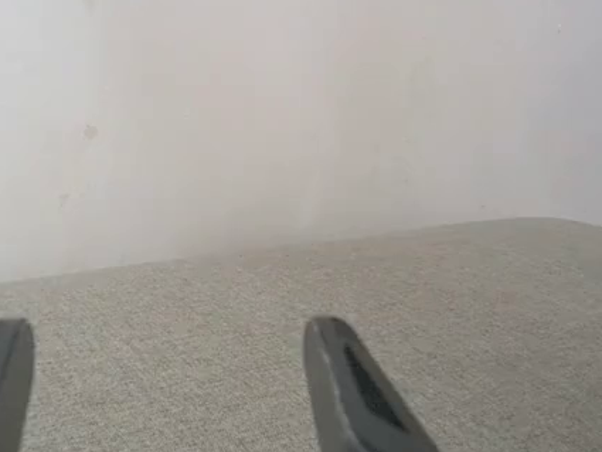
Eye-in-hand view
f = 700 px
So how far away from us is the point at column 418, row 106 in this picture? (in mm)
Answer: The camera is 646 millimeters from the point at column 418, row 106.
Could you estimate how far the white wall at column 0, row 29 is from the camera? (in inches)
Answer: It's about 15.7 inches away.
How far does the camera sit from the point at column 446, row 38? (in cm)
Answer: 63.1 centimeters or so.
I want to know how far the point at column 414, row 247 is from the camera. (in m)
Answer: It's roughly 0.479 meters from the lens.
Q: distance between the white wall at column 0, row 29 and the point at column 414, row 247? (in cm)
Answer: About 29.5 centimeters.
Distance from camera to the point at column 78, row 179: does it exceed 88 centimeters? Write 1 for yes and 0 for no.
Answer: 0
